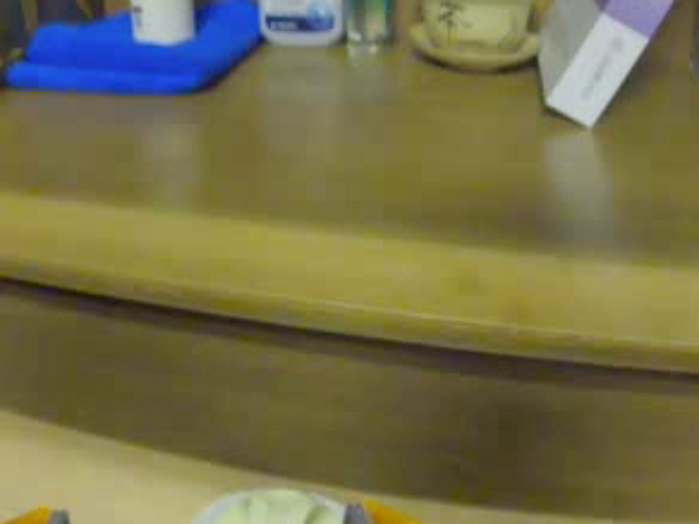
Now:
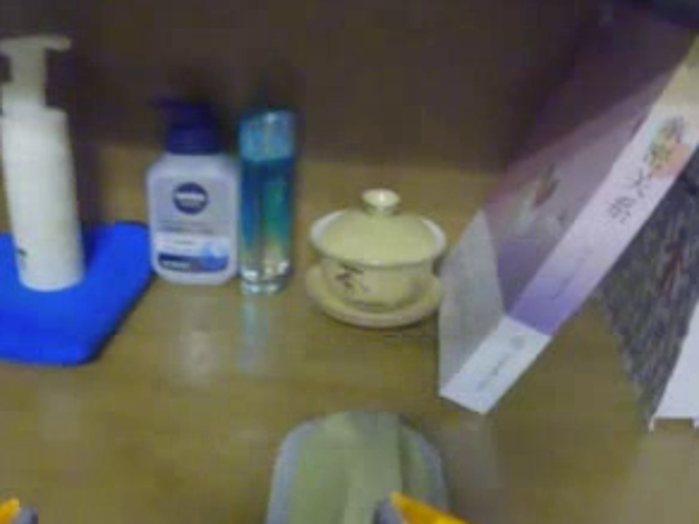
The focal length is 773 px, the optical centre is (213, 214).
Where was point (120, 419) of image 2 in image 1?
[234, 133]
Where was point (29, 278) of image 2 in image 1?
[144, 34]
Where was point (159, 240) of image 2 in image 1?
[267, 3]
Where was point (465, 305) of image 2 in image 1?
[562, 36]
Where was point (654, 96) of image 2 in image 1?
out of view
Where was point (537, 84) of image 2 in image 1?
out of view
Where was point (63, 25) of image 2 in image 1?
out of view
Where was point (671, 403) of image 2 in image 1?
out of view
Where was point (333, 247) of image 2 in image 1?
out of view
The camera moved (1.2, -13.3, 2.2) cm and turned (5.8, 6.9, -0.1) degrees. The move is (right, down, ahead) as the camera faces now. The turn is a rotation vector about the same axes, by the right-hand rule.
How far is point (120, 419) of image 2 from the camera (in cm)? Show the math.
Match in image 1: (234, 133)
Lens distortion: too large to triangulate
Depth ≈ 38.9 cm
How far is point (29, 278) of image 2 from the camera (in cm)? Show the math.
Match in image 1: (144, 34)
Lens distortion: too large to triangulate
Depth ≈ 49.4 cm
